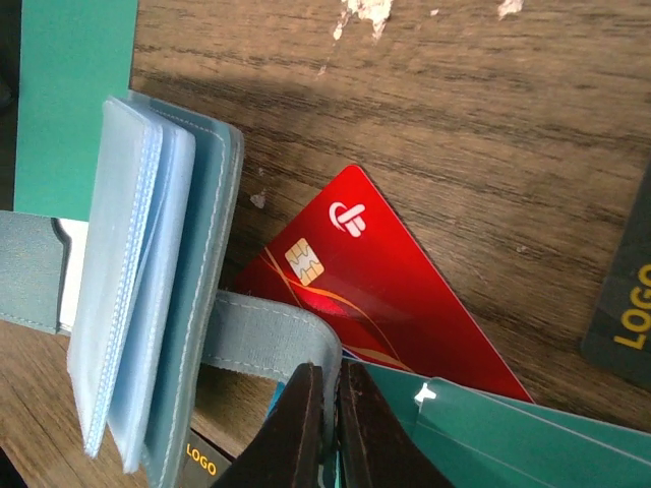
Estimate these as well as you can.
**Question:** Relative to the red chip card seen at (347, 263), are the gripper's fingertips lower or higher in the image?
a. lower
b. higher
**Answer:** a. lower

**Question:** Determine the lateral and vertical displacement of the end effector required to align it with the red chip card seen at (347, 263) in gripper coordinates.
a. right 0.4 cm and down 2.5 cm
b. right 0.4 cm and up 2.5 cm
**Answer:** b. right 0.4 cm and up 2.5 cm

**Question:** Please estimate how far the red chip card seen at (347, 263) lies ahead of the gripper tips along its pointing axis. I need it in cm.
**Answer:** 1.6 cm

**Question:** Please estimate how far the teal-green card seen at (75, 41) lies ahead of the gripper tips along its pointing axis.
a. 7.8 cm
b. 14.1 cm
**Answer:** a. 7.8 cm

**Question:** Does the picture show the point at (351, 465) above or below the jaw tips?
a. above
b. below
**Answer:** b. below

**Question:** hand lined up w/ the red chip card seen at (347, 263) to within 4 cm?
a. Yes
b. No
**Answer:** a. Yes

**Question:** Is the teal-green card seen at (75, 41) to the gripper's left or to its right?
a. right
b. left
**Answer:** b. left

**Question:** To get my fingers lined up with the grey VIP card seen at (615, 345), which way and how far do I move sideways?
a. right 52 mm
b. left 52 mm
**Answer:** a. right 52 mm

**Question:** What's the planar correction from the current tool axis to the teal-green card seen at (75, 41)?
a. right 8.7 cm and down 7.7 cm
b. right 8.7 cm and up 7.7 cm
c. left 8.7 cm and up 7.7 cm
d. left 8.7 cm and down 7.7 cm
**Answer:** c. left 8.7 cm and up 7.7 cm

